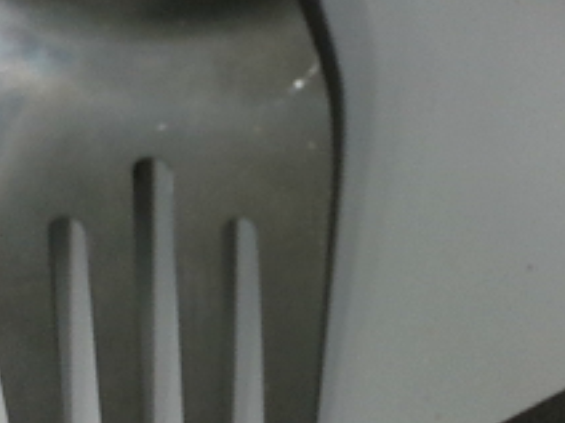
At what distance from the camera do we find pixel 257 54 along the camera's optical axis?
89 mm

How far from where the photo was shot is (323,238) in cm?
10.2

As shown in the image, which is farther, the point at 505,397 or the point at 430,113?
the point at 505,397

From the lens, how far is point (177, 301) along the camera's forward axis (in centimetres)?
10.6

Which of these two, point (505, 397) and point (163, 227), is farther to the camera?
point (505, 397)

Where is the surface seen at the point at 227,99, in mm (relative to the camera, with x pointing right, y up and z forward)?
(-6, 13, 91)

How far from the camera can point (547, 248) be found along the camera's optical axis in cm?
10.9

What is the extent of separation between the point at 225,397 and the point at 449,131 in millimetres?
48

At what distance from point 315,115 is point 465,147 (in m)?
0.021

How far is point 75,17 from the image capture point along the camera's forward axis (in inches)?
3.02

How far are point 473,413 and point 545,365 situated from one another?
13 millimetres

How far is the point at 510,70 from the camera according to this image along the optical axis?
0.318ft

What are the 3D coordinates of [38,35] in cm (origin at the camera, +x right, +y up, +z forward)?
(-2.3, 1.7, 7.7)

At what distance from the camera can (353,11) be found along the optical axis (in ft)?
0.302

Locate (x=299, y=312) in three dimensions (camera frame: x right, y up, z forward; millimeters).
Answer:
(2, -13, 108)

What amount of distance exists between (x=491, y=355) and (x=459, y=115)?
0.038m

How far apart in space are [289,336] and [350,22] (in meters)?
0.043

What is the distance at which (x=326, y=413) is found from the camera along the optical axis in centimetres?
12.1

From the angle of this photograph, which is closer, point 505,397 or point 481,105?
point 481,105

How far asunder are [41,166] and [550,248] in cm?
6.6

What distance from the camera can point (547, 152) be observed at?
10.2 cm
